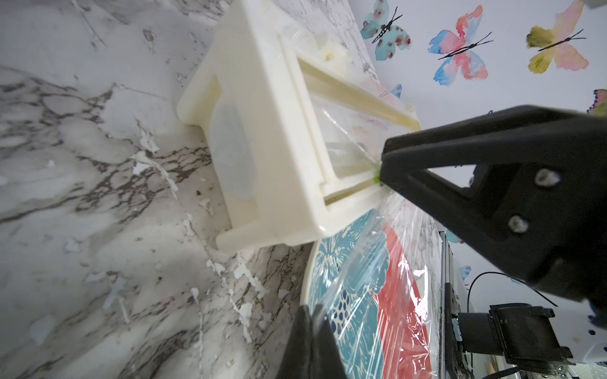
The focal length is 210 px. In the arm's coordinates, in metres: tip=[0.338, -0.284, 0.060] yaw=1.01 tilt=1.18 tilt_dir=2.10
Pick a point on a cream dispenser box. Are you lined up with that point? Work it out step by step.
Cream dispenser box: at (272, 138)
Where the gripper would land if it went straight down: (247, 314)
Error right in the picture ≈ -0.045 m (as if seen from straight overhead; perspective puts the point's pixel right of the landing spot)
Error up in the picture ≈ 0.052 m
Picture right, in the arm's axes = (cos(yaw), sin(yaw)) = (cos(1.01), sin(1.01)) = (0.532, 0.847)
Picture up, in the arm's axes = (-sin(yaw), cos(yaw)) = (-0.847, 0.532)
Move = error right × picture right + error up × picture up = -0.045 × (0.532, 0.847) + 0.052 × (-0.847, 0.532) = (-0.068, -0.010) m
Target = tip + move = (0.338, -0.284) + (-0.068, -0.010) = (0.270, -0.294) m
Distance to move = √((-0.068)² + (-0.010)²) = 0.069 m
Lined up (within 0.02 m)? 0.069 ≥ 0.02, so no
